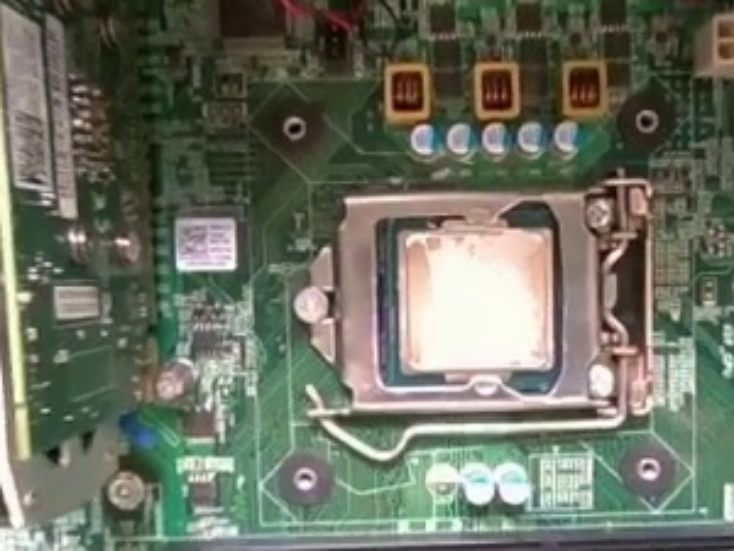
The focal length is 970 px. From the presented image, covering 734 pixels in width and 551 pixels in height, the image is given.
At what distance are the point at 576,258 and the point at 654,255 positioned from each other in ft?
0.06

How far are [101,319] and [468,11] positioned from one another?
0.10 m

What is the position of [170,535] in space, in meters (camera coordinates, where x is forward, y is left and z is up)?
(0.209, 0.043, -0.057)

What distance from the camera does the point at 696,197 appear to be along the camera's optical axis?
20.7 cm

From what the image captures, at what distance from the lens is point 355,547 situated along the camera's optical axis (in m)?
0.21

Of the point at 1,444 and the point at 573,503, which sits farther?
the point at 573,503

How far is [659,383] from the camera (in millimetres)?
207

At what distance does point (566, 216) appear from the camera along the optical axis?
0.669ft

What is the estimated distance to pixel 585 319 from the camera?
0.20 m

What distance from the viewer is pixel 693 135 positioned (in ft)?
0.68

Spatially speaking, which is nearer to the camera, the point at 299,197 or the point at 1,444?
the point at 1,444

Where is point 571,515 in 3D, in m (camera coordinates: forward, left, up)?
(0.207, -0.045, -0.053)

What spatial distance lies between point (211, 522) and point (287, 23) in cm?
10.8

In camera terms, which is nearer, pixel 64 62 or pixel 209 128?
pixel 64 62

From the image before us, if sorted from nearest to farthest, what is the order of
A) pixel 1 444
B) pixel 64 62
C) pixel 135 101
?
pixel 1 444 → pixel 64 62 → pixel 135 101

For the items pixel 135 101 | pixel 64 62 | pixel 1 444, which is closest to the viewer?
pixel 1 444

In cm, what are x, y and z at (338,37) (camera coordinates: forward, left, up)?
(20.9, 0.6, 5.0)

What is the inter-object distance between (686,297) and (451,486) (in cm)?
6.5

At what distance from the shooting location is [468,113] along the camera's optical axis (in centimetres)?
20.8

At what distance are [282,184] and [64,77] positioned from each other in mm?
58

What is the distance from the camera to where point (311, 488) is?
8.19 inches

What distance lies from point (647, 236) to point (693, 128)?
0.084ft

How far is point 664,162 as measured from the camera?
0.21m
